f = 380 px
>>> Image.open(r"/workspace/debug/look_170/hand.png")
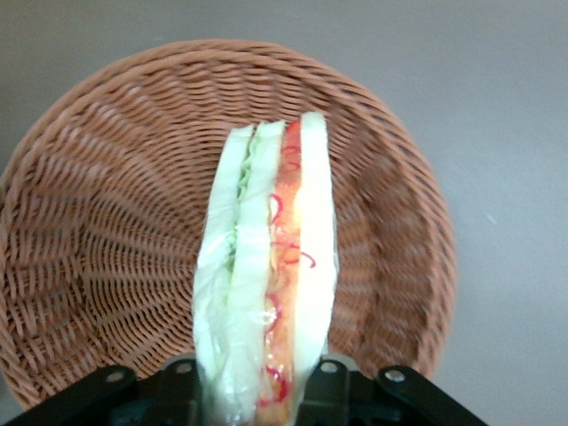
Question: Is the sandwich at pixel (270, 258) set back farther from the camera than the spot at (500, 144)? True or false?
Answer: False.

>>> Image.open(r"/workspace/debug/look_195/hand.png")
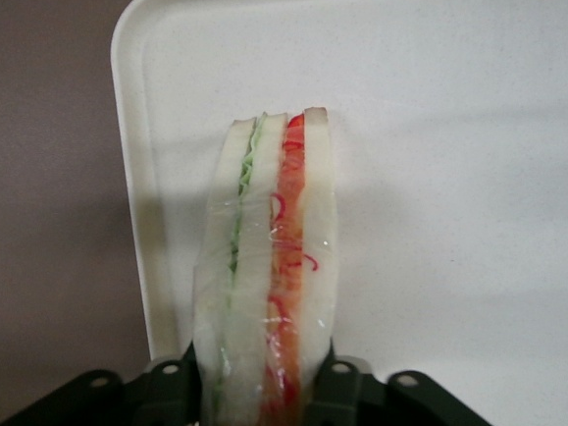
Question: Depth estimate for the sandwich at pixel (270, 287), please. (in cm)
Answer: About 12.2cm.

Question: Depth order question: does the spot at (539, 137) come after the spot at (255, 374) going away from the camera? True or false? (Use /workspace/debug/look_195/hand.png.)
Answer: True.

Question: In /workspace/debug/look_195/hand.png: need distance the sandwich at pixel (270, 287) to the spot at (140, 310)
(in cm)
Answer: About 12.6cm.

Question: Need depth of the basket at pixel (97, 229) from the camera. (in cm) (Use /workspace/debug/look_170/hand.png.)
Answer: About 27.6cm.

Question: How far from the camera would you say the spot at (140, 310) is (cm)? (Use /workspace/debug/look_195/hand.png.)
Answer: About 21.7cm.

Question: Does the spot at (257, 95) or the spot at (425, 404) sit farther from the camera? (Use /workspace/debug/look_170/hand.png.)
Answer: The spot at (257, 95).

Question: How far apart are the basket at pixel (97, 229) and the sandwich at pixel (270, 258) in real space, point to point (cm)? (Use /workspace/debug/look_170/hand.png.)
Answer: About 19.5cm.

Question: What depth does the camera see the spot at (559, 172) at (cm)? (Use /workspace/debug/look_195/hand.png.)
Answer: About 18.5cm.

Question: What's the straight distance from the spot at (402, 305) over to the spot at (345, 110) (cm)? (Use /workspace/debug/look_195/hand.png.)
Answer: About 10.7cm.

